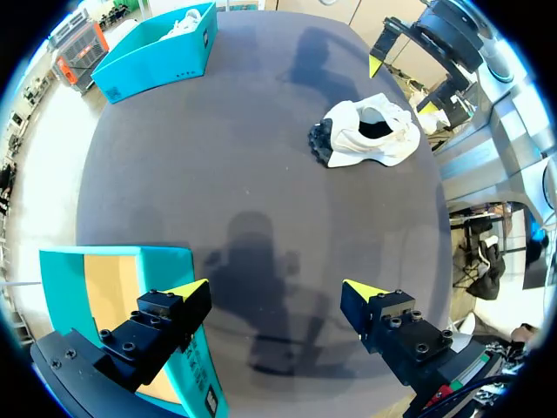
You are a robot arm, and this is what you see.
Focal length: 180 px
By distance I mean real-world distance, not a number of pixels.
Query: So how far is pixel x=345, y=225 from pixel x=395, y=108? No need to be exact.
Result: Close to 25 cm.
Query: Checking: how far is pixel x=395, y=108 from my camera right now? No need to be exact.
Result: 25 cm.
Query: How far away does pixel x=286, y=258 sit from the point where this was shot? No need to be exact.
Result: About 28 cm.
